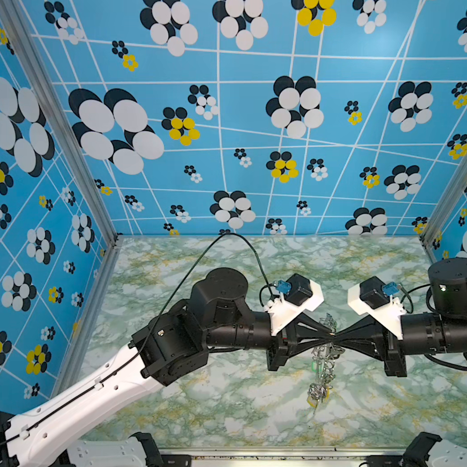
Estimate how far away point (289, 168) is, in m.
1.05
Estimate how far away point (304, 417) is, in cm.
82.8
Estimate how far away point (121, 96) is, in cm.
87.5
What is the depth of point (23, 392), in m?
0.81
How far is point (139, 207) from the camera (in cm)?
116.5
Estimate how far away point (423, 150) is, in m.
1.00
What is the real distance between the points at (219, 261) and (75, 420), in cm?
79.4
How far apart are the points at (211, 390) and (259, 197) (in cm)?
63.8
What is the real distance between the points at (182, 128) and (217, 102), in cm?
12.9
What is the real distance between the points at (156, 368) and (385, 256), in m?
0.97
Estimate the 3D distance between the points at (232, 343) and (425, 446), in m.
0.48
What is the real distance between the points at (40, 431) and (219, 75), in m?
0.84
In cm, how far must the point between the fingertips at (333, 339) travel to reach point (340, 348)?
2.2
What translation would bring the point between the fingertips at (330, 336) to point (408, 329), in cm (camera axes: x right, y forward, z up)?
9.0, -6.6, 2.4
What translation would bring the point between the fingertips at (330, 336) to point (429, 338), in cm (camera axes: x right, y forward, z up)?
11.3, -8.0, 1.4
